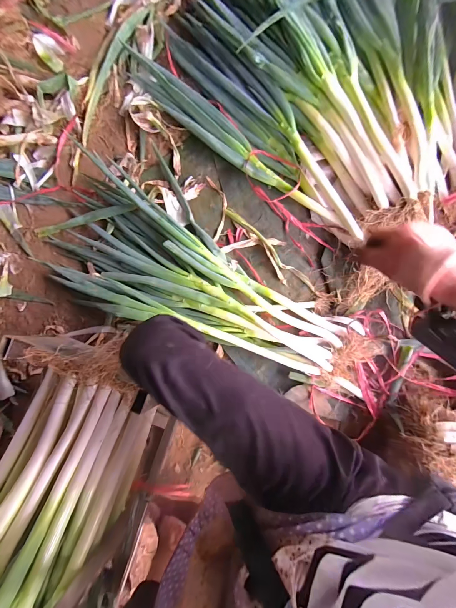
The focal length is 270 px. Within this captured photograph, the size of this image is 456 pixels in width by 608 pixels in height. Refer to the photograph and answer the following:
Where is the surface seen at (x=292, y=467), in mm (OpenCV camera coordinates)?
(72, 184, 301)

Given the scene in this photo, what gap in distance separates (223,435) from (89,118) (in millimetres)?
952

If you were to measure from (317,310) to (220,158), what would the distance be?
1.625ft

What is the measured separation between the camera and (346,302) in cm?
65.9

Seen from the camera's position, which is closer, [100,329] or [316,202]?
[316,202]

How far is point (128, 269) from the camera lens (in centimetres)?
71.1

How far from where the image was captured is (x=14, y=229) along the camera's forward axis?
81.5 cm

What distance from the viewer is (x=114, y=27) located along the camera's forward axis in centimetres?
80.2

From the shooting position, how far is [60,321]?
0.783 metres

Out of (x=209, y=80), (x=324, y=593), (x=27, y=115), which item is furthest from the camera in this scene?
(x=27, y=115)

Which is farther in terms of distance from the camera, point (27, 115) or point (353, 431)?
point (27, 115)

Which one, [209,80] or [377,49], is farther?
[209,80]

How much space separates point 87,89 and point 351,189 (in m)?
0.808

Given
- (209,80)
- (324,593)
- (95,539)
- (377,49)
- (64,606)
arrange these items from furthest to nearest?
(209,80), (377,49), (95,539), (64,606), (324,593)

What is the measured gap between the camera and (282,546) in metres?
0.308

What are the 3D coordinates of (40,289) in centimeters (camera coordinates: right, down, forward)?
(-56.1, -4.3, 80.2)

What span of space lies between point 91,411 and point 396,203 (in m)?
0.761

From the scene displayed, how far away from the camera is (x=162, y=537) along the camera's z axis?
592 mm

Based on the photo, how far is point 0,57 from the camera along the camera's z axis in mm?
757

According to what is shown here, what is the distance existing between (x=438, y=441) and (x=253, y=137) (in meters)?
0.808

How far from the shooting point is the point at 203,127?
73.0cm

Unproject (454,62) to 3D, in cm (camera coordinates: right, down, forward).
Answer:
(51.2, -54.6, 60.5)

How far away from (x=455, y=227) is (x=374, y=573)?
0.684 metres
